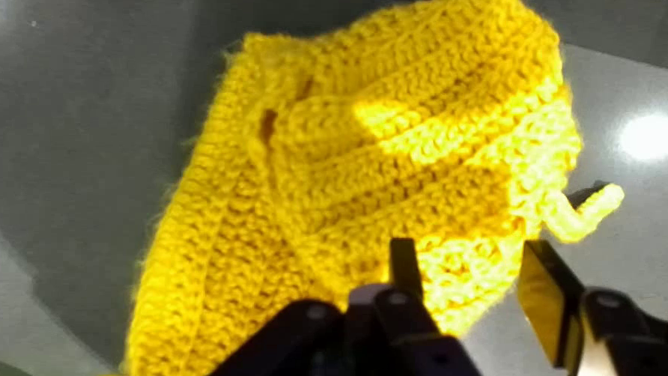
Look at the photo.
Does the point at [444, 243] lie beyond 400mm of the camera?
No.

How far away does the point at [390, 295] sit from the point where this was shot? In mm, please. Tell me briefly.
The distance from the camera to the point at [390, 295] is 125mm.

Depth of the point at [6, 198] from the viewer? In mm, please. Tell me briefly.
The point at [6, 198] appears at a camera distance of 263mm.

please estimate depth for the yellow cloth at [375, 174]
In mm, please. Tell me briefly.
The yellow cloth at [375, 174] has a depth from the camera of 215mm.

